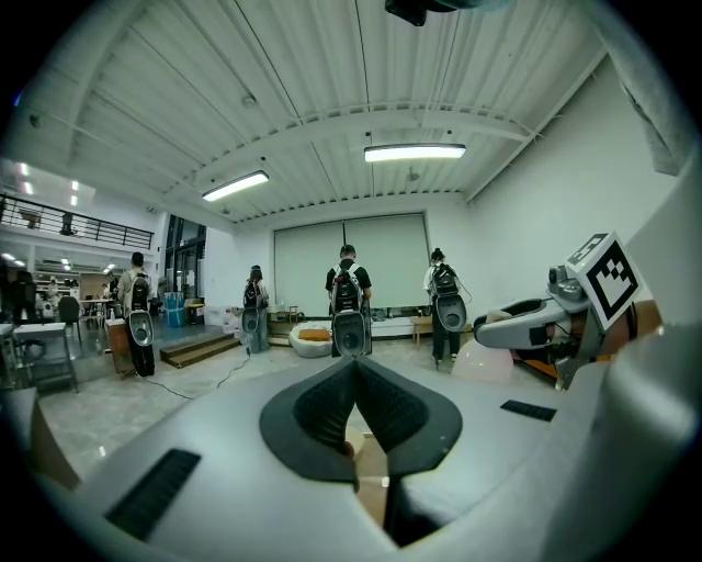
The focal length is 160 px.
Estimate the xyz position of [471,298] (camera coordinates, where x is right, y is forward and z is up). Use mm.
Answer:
(2506, 2981, -426)

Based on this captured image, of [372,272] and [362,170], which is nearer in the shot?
[362,170]

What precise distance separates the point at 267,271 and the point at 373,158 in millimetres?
3344

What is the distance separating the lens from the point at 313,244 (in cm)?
381.4

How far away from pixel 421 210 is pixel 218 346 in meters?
5.129

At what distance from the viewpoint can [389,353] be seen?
252.7cm

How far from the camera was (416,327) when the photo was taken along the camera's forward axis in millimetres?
2853

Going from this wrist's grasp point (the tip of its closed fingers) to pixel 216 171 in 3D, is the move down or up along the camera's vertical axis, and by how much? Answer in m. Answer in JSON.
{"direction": "up", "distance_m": 1.684}

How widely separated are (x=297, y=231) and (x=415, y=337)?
11.757ft

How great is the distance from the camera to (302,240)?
386.6 centimetres

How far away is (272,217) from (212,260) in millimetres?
2411

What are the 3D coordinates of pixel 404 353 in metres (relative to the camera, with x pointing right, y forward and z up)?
(0.859, 2.445, -1.231)

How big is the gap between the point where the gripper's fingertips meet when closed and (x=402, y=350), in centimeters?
287.4

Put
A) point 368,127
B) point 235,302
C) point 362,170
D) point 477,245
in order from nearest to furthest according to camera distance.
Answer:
1. point 368,127
2. point 362,170
3. point 477,245
4. point 235,302

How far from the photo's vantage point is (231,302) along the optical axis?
3.855m

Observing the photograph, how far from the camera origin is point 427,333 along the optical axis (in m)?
3.052

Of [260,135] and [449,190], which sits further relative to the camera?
[449,190]

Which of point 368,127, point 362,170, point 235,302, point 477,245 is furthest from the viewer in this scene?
point 235,302

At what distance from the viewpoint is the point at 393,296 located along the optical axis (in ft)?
11.222

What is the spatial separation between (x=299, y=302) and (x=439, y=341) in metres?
3.021

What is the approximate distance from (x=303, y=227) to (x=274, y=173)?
1643mm

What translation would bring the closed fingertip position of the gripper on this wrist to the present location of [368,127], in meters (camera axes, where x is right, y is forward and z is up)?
(0.180, 1.317, 1.688)

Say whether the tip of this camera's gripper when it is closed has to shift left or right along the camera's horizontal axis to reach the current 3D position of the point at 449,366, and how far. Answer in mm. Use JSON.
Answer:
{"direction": "right", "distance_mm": 1314}

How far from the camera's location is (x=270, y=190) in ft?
9.045

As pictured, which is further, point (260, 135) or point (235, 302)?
point (235, 302)

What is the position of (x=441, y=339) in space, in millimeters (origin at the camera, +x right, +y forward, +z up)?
(1261, 2046, -865)

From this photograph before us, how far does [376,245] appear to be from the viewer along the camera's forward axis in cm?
354.6
